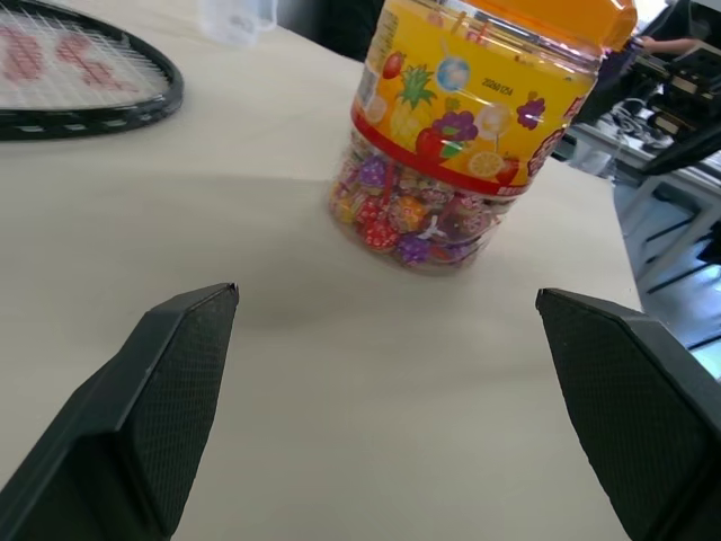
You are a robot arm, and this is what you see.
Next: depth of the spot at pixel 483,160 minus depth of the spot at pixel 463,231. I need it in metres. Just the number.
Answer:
-0.039
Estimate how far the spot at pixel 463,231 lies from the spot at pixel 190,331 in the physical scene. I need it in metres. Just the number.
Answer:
0.227
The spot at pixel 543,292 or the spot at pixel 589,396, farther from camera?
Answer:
spot at pixel 543,292
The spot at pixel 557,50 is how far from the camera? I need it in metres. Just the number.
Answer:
0.213
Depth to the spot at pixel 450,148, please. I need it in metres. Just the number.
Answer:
0.237
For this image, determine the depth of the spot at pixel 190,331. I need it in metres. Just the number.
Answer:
0.075
